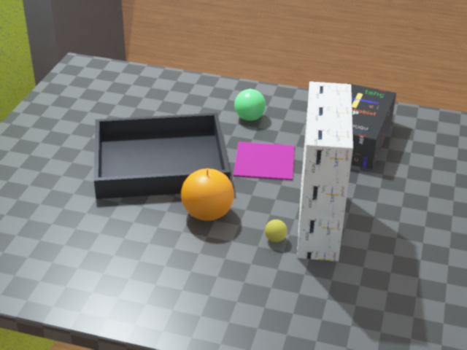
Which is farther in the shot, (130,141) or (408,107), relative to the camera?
(408,107)

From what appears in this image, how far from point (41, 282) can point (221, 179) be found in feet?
0.99

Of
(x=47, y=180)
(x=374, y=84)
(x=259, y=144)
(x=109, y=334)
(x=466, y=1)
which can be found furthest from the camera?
(x=466, y=1)

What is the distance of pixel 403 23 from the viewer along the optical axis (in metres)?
3.69

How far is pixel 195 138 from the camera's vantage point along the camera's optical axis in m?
1.39

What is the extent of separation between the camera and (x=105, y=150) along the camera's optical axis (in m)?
1.35

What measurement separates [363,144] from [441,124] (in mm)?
222

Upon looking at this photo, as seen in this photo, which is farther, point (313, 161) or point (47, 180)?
point (47, 180)

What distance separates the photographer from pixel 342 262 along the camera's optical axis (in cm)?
114.0

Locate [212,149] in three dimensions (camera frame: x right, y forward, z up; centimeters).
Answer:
(-3.6, 136.2, 4.4)

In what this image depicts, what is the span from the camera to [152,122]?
1.38 metres

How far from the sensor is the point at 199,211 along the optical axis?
1.17m

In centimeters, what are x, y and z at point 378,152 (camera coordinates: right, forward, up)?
(24.9, 135.4, 4.0)

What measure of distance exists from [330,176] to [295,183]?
0.790 feet

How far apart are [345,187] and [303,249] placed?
127 mm

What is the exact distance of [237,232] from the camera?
3.908ft

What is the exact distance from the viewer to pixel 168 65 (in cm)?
332.5

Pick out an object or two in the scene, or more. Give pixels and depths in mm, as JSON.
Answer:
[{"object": "box", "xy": [325, 170], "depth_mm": 1049}]
